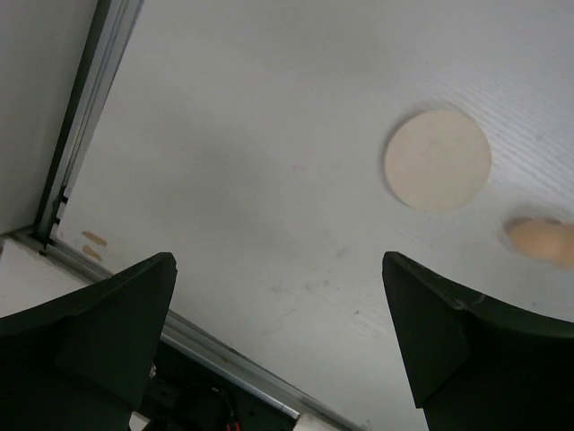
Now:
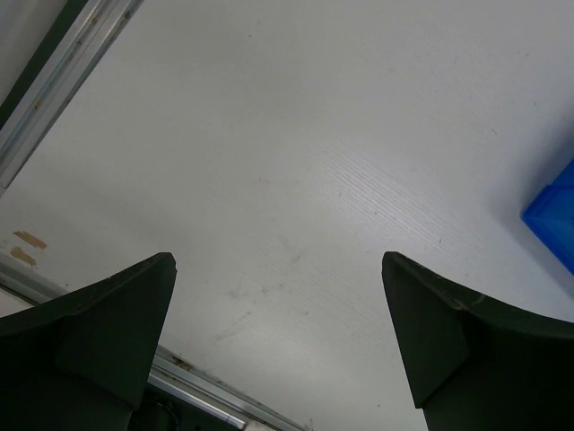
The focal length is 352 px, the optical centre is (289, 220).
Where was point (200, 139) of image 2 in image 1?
[225, 128]
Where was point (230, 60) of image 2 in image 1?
[247, 31]
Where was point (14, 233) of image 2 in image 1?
[82, 233]
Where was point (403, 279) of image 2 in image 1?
on the gripper
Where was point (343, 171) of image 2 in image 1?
[393, 147]
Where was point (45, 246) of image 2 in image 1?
[106, 243]
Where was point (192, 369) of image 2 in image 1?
[244, 358]
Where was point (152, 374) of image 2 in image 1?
[206, 359]
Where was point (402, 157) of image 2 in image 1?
[479, 121]
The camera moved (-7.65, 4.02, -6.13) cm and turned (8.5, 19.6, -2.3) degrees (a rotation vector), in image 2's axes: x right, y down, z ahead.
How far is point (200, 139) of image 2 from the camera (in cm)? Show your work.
Same point in image 1: (225, 128)
Lens distortion: small
With the camera's turn undone = (225, 128) rotated by (-8.5, -19.6, 2.3) degrees = (94, 169)
Shift in x = 94 - 200 = -106 px
Pixels from centre = 94 - 289 = -195 px
Depth = (focal length × move right - pixels from centre × move ahead) / shift = (352 × (-7.65) - (-195) × (-6.13)) / (-106) = (-2692.8 - 1195.35) / (-106) = -3888.15 / (-106) = 36.7 cm
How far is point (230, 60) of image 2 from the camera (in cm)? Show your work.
Same point in image 1: (247, 31)
Lens distortion: small
With the camera's turn undone = (247, 31) rotated by (-8.5, -19.6, 2.3) degrees = (129, 75)
Shift in x = 129 - 230 = -101 px
Pixels from centre = 129 - 289 = -160 px
Depth = (focal length × move right - pixels from centre × move ahead) / shift = (352 × (-7.65) - (-160) × (-6.13)) / (-101) = (-2692.8 - 980.8) / (-101) = -3673.6 / (-101) = 36.4 cm
